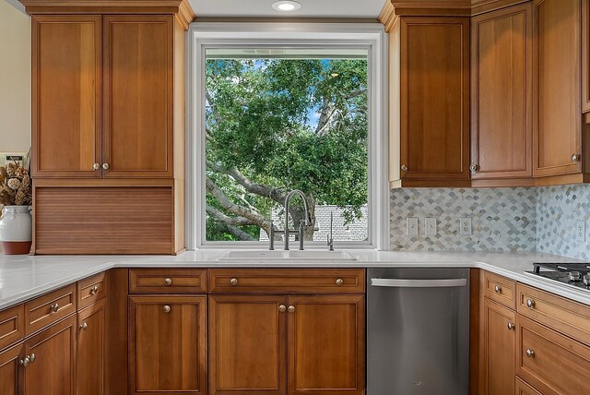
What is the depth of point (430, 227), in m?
3.135
